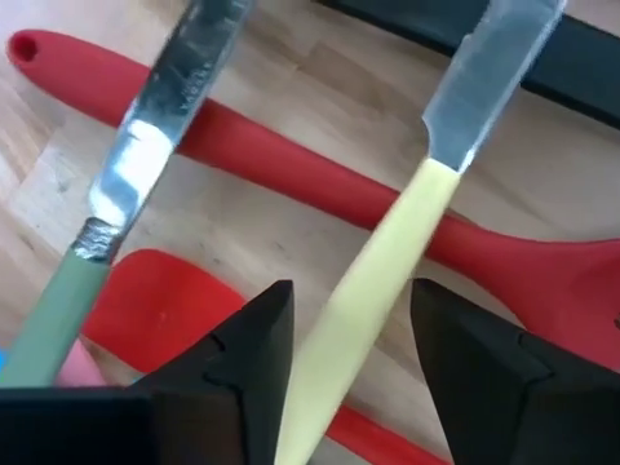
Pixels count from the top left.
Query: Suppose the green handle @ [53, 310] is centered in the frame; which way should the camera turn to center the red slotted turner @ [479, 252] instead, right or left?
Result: right
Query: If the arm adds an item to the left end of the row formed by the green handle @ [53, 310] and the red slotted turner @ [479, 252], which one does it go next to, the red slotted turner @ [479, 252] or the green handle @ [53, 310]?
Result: the green handle
